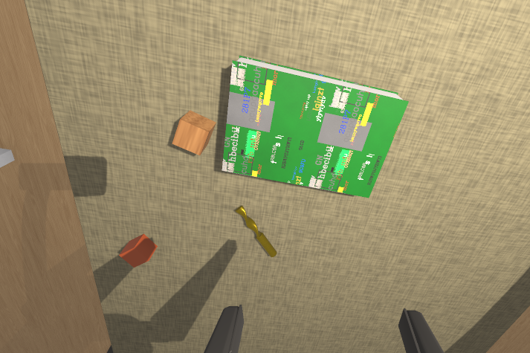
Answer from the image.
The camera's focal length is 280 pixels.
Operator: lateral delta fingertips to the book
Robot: left: 0.004 metres
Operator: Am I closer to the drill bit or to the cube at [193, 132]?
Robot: the cube
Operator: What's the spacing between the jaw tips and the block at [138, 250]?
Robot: roughly 0.358 metres
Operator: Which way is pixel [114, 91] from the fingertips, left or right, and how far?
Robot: left: 0.214 metres
